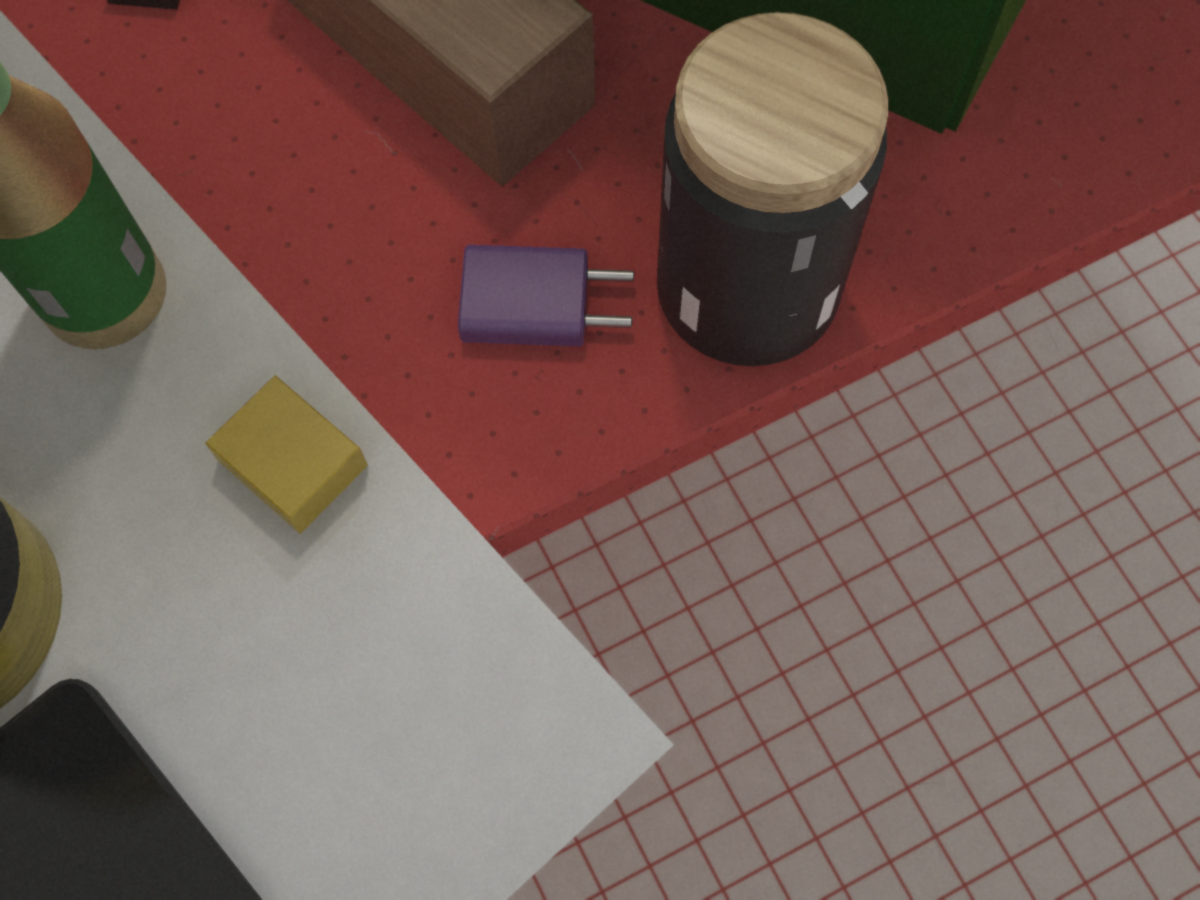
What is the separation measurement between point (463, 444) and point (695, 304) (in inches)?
3.93

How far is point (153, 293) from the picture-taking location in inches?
21.77

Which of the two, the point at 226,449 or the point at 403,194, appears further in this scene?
the point at 403,194

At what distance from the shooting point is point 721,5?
58.6 centimetres

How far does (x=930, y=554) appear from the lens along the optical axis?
48.99 inches

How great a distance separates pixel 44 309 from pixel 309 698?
168 millimetres

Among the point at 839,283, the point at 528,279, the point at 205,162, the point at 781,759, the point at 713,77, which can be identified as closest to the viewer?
the point at 713,77

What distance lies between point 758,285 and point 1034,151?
167 millimetres

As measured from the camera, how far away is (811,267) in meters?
0.478

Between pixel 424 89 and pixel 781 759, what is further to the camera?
pixel 781 759

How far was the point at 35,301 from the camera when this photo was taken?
1.716 ft

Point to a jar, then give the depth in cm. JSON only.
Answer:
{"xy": [767, 185], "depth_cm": 43.5}

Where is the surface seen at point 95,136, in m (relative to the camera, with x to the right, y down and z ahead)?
(-0.200, -0.124, 0.590)

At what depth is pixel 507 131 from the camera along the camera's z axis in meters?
0.549

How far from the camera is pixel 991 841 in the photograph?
116.2 centimetres

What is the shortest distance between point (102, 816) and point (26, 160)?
0.212 metres

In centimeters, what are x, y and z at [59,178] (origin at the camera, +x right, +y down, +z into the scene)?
(-17.0, -8.5, 46.7)

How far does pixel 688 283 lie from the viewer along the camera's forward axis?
507mm
